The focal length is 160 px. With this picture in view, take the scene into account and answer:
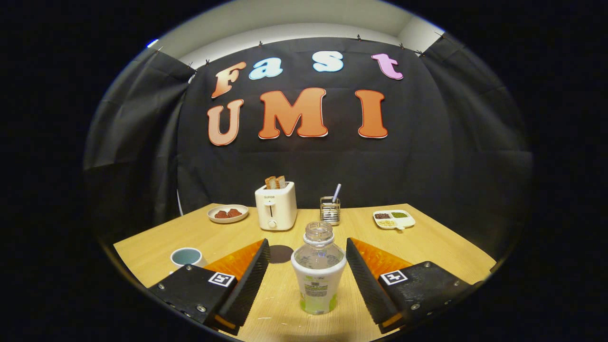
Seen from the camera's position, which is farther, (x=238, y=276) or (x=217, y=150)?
(x=217, y=150)

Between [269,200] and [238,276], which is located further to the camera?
[269,200]

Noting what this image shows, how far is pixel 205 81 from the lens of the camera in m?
0.822

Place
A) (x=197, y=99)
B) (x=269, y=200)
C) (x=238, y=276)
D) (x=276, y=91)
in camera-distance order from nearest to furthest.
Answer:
(x=238, y=276), (x=269, y=200), (x=276, y=91), (x=197, y=99)

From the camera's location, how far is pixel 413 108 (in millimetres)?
623

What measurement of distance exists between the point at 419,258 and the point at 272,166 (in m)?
0.727

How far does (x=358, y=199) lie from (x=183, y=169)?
3.819 ft

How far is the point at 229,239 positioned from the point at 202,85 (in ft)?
4.341

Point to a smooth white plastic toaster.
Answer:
(276,206)

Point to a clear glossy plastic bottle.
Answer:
(318, 270)

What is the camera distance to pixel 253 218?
0.593 meters

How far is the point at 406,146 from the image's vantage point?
655mm

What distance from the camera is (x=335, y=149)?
69.8 centimetres

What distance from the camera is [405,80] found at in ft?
2.002

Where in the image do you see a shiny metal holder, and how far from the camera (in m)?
(330, 210), 0.546 m

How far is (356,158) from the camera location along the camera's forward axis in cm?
69.4

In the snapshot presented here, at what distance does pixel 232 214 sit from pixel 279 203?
25.5 cm

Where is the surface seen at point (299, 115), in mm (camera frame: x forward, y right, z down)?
(694, -39, -339)

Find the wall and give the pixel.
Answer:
[451,143]

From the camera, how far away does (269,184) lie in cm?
55.0

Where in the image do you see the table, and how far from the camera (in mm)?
(427, 237), 335 mm

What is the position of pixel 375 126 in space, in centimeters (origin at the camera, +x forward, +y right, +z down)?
(66.3, 32.1, -27.9)
